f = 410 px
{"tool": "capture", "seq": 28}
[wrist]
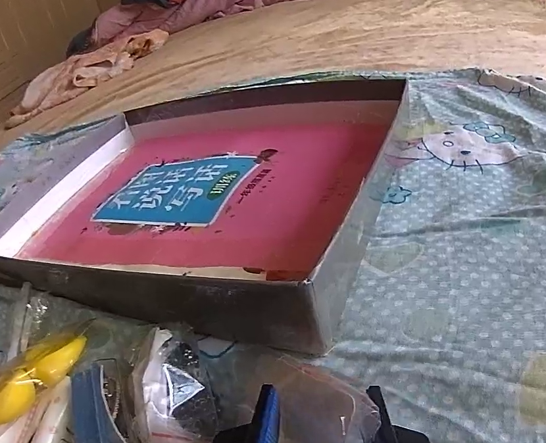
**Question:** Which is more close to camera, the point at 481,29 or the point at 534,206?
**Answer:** The point at 534,206.

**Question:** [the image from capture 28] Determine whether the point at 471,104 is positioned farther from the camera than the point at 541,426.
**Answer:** Yes.

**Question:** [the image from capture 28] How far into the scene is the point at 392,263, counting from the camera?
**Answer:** 0.18 meters.

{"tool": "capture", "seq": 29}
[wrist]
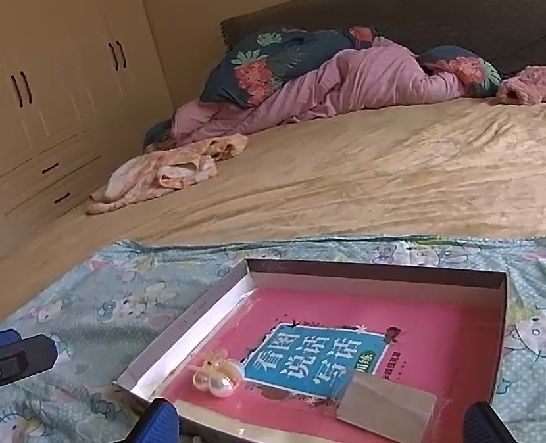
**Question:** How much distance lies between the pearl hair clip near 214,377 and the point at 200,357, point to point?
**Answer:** 0.07 meters.

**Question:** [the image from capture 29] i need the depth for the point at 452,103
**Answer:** 1.31 meters.

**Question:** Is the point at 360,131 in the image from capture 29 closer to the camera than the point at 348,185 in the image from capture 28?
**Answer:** No.

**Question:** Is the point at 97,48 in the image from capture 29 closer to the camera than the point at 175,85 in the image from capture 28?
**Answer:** No.

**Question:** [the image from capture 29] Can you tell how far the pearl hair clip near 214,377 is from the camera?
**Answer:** 0.32 meters.

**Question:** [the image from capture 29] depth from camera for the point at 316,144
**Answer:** 1.13 meters.

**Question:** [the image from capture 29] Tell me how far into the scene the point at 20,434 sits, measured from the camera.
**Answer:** 0.35 meters.

